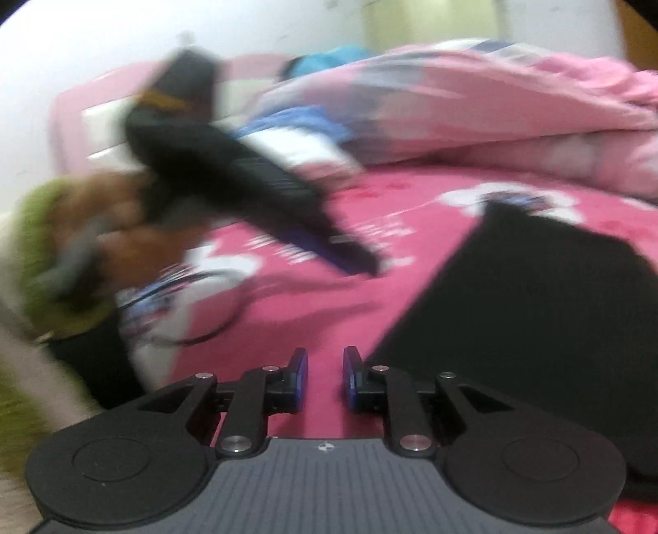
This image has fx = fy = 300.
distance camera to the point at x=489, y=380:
13.1 cm
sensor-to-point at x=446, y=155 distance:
65.2 cm
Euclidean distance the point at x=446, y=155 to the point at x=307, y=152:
35.1 cm
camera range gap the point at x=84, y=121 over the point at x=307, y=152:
25.0 cm
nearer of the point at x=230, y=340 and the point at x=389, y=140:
the point at x=230, y=340
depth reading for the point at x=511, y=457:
4.6 cm
